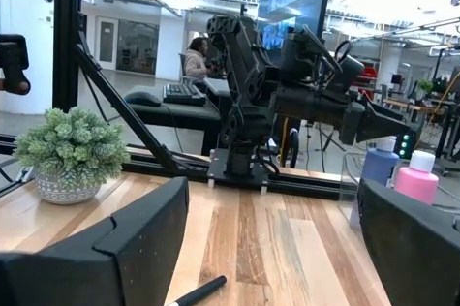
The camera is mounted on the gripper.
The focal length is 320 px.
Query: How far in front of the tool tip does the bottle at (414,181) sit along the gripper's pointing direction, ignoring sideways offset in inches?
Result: Approximately 10.6 in
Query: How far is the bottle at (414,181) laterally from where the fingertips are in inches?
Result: 8.5 in to the right
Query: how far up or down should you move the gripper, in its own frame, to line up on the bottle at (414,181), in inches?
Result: 5.6 in down
